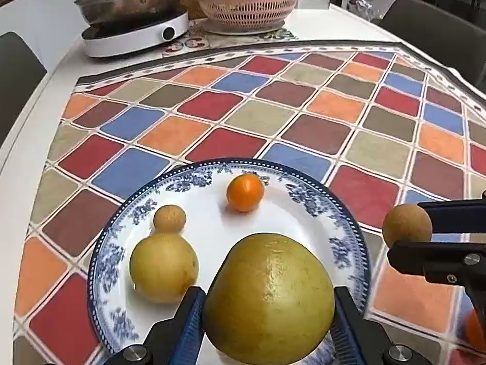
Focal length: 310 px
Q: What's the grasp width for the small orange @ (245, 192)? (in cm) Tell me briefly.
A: Just about 3.1 cm.
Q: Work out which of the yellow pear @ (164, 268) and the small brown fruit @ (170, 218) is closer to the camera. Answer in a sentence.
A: The yellow pear is closest.
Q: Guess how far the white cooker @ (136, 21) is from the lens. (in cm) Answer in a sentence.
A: The camera is 50.4 cm from the white cooker @ (136, 21).
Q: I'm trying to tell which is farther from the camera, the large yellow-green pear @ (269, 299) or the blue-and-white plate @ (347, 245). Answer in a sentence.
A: The blue-and-white plate is the more distant one.
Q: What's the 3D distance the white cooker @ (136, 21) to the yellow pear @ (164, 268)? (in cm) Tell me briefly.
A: approx 56.4 cm
